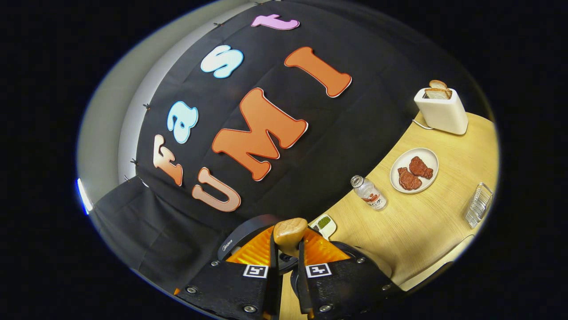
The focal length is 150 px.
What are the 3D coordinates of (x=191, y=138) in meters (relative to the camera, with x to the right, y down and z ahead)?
(-0.484, -0.147, 0.592)

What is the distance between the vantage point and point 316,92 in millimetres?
492

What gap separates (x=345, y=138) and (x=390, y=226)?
1.419 ft

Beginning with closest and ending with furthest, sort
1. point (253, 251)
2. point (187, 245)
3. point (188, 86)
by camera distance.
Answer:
1. point (253, 251)
2. point (188, 86)
3. point (187, 245)

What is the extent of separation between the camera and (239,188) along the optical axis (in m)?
0.69

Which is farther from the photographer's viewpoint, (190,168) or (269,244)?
(190,168)

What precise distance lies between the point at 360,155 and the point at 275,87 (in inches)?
19.58

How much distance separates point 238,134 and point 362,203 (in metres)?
0.62

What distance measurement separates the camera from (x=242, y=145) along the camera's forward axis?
59.2cm

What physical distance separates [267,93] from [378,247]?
2.407 ft

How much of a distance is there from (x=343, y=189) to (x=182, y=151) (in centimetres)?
89.0

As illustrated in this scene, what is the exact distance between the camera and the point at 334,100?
0.50 meters

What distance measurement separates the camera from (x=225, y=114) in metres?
0.54

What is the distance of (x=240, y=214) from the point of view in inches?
30.88

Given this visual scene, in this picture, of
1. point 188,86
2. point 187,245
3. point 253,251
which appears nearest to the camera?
point 253,251

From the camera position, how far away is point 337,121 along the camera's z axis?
0.53m

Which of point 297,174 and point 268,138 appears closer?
point 268,138

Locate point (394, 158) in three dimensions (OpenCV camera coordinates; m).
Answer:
(0.480, -0.028, 0.494)

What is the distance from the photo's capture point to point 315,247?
0.315 ft

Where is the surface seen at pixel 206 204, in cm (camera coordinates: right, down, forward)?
(-52.7, 30.7, 78.9)

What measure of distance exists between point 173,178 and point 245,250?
94.1 centimetres

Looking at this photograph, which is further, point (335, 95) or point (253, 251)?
point (335, 95)

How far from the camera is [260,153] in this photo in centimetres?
60.4
